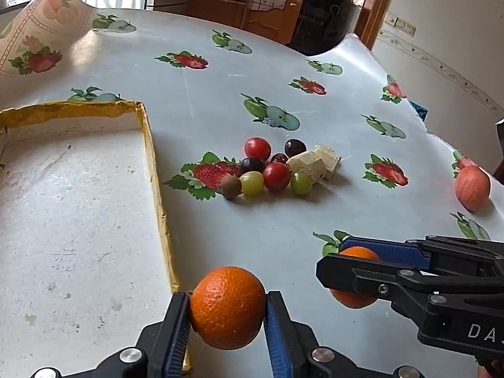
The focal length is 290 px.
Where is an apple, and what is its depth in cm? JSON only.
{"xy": [473, 189], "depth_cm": 31.8}
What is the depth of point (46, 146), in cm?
26.2
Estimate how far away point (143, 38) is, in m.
0.413
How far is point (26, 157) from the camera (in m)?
0.246
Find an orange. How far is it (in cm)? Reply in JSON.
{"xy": [227, 314], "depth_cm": 10.3}
